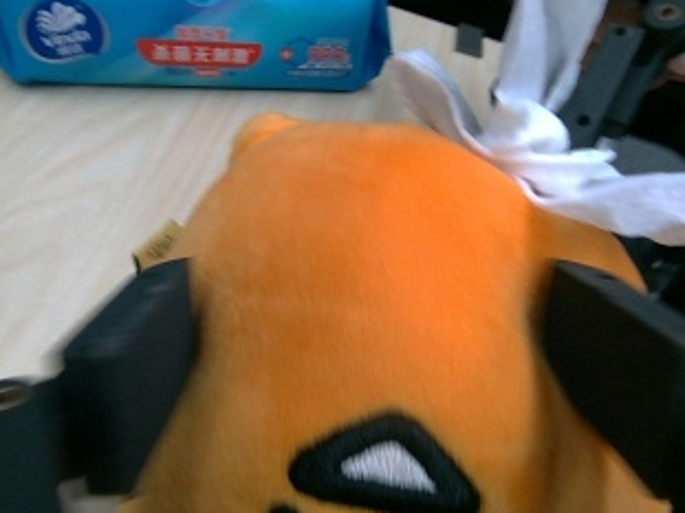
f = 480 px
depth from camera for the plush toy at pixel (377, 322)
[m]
0.084 m.
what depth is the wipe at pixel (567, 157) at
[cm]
The wipe at pixel (567, 157) sits about 10.8 cm away.
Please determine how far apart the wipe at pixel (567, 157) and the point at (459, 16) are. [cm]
Roughly 33.1 cm.
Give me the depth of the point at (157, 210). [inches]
Approximately 8.0 in.
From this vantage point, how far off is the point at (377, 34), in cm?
The camera is 26.7 cm from the point at (377, 34).
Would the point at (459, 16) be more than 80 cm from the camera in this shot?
No.
